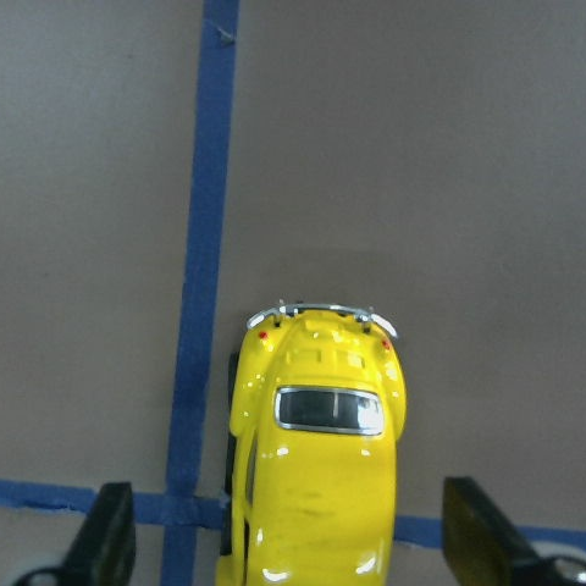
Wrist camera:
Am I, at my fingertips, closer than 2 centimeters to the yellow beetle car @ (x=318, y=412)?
no
